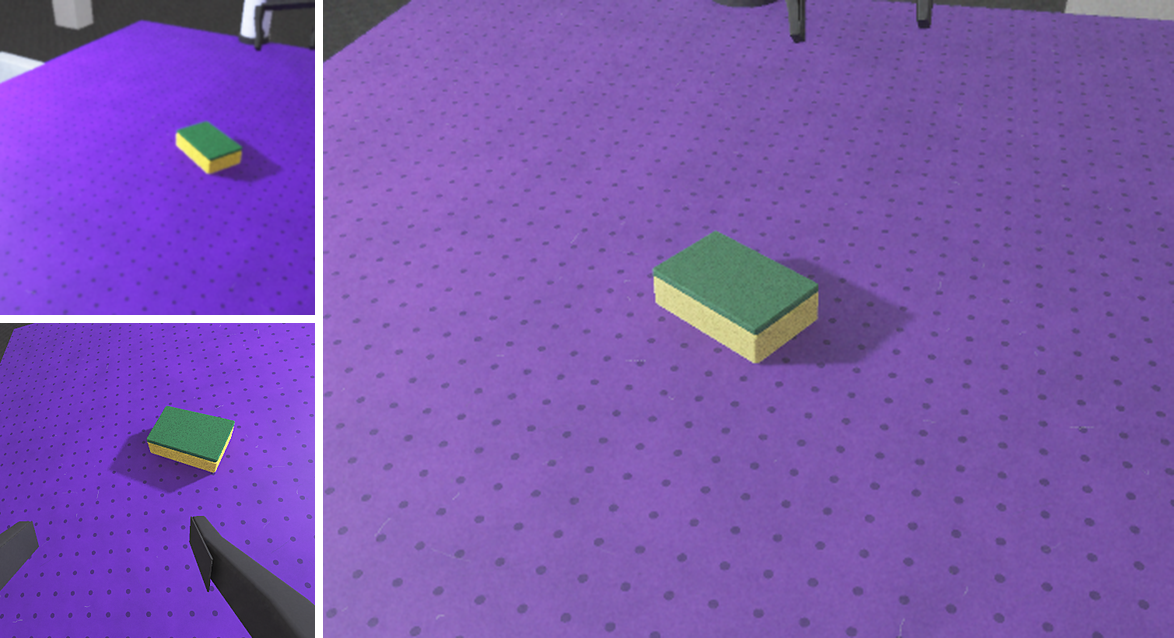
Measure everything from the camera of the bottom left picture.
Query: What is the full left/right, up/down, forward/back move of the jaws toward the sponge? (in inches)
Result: right: 3.0, up: 1.5 and forward: 6.7
